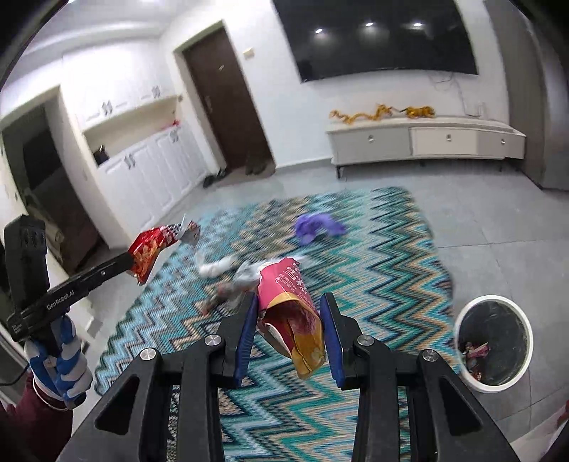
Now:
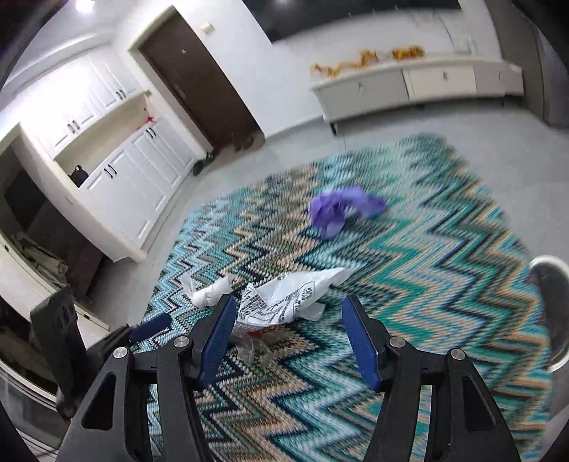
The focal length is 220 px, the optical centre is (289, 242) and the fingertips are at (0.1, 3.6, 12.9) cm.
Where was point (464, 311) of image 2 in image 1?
[382, 324]
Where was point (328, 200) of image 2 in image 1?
[308, 219]
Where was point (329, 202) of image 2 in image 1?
[308, 220]
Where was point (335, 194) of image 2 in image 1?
[313, 217]
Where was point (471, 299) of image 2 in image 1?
[389, 317]
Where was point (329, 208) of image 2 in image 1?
[307, 224]
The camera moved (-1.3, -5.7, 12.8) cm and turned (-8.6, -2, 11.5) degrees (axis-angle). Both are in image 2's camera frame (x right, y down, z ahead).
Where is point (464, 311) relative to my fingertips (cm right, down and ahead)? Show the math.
Same point in image 1: (382, 324)
Lens distortion: too large to triangulate
Depth by eye ≈ 13.9 cm
Right of the camera ≈ 15.3 cm
Down from the camera ≈ 6.0 cm
From the fingertips = (right, down, depth) - fingertips = (15.3, 6.0, 13.9) - (0.1, 3.6, 12.9) = (15.2, 2.4, 1.0) cm
Would closing now pinch that exact spot? no
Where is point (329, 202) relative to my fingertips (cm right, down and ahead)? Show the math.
Same point in image 1: (308, 220)
Lens distortion: small
Corrected for the turn = (308, 220) rotated by (8.6, 2, -11.5) degrees = (308, 182)
Parallax in x = 308 - 329 = -21 px
Pixels from centre = 308 - 289 = 19 px
Depth = (focal length · move right - pixels from centre · move ahead) / parallax = (220 · (-1.3) - 19 · 12.8) / (-21) = (-286 - 243.2) / (-21) = -529.2 / (-21) = 25.2 cm
Right of the camera ≈ 4.7 cm
Down from the camera ≈ -4.7 cm
From the fingertips = (right, down, depth) - fingertips = (4.7, -4.7, 25.2) - (0.1, 3.6, 12.9) = (4.6, -8.3, 12.3) cm
Would closing now pinch that exact spot? no
